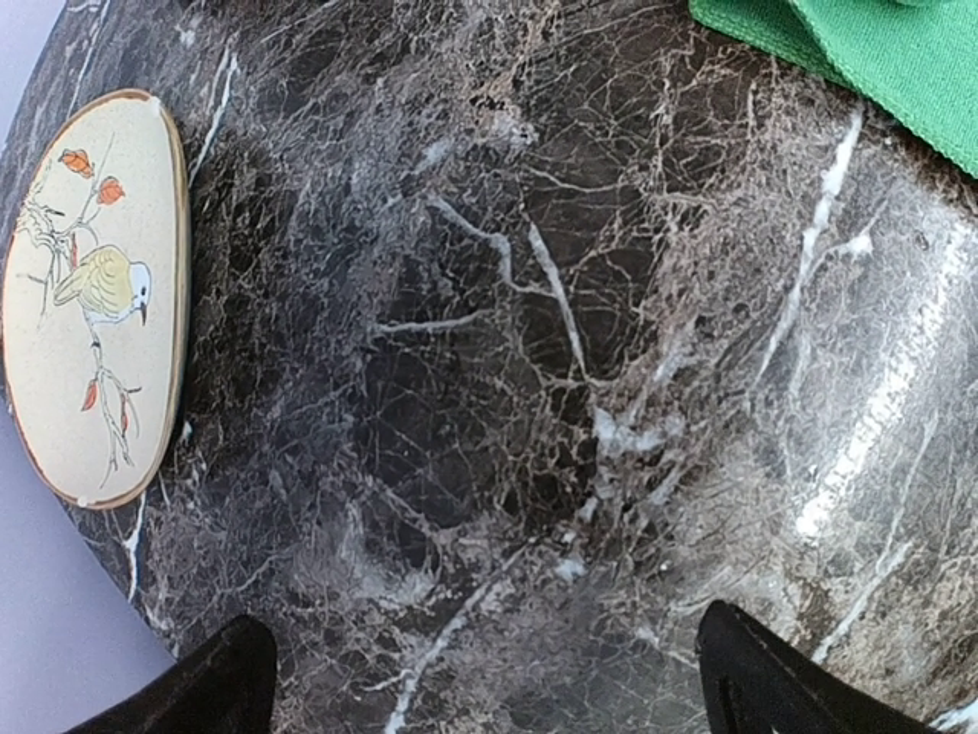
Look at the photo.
- If the gripper were to line up with the green towel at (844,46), would it shift left or right?
- Right, judging by the image.
- State the distance between the gripper fingertips and the painted bird.
- About 22.2 cm.
- How far above or below the gripper's pointing line does the green towel sit in the in-hand camera?
- Offset is 12.7 cm up.
- How far does the arm still need to advance before the fingertips are even with the green towel?
- 6.5 cm ahead.
